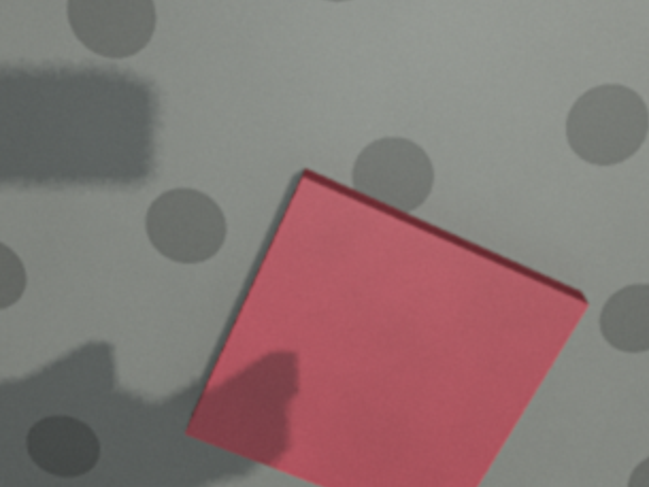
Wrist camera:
Prompt: Tell me the distance from the viewpoint to the tile at (381, 354). Use metres. Tell me briefly.
Response: I'd estimate 0.229 m.

Prompt: Check whether the distance from the camera to the point at (226, 317) is below 0.1 m. Yes or no?
Response: no

Prompt: I'd like the distance from the camera to the point at (396, 128). Use metres. Tell me briefly.
Response: Maybe 0.216 m.

Prompt: Camera distance of the point at (3, 54), in metres? Tell me briefly.
Response: Roughly 0.215 m from the viewpoint.

Prompt: how far between the point at (90, 375) and the tile at (381, 354)
Use metres. Tell me briefly.
Response: Looks like 0.080 m.

Prompt: The point at (90, 375) is how far from the camera, in metres? Tell me briefly.
Response: I'd estimate 0.245 m.

Prompt: Answer this for the image: the point at (22, 451) closer to the camera than the point at (341, 179)? Yes or no?
Response: no

